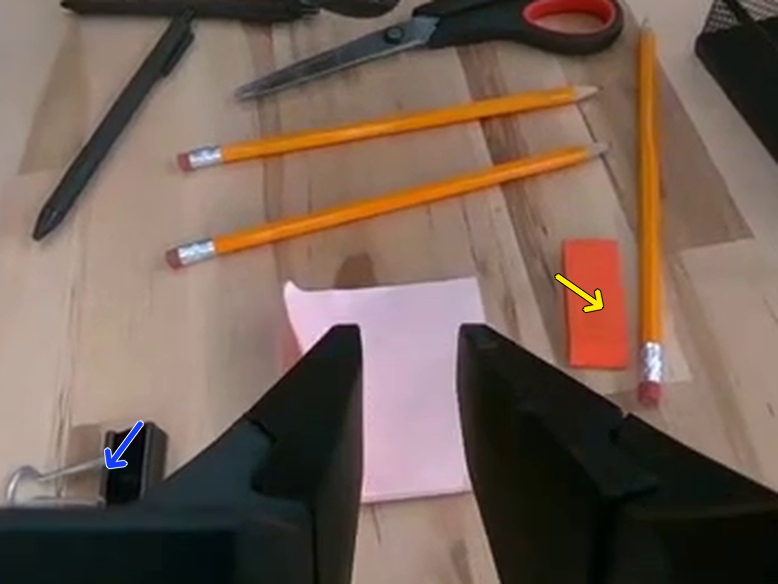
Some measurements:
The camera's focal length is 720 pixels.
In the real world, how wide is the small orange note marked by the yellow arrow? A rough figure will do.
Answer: 0.02 m
